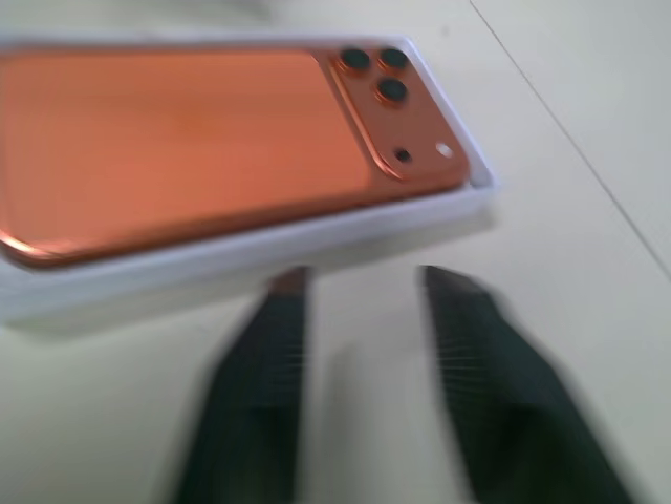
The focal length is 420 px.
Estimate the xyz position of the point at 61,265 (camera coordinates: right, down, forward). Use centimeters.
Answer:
(-6.8, 0.3, 10.4)

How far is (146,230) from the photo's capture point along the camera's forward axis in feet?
0.37

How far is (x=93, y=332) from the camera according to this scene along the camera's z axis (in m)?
0.11

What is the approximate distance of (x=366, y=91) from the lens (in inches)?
6.67

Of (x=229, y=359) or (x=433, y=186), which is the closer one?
(x=229, y=359)

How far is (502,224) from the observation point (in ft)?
0.58

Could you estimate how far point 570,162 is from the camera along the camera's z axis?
0.21 m

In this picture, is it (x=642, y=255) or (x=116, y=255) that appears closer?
(x=116, y=255)

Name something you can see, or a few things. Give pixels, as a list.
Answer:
- white box (241, 252)

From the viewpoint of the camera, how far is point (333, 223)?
0.14 metres

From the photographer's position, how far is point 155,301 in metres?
0.12

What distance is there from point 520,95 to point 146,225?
0.680 feet

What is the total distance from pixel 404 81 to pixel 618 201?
12.5 centimetres

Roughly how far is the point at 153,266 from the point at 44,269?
26 millimetres

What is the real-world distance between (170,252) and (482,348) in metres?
0.09

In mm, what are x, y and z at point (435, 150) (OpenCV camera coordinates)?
(42, -40, 164)

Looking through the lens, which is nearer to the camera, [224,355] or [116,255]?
[224,355]

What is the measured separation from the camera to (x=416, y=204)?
0.15m
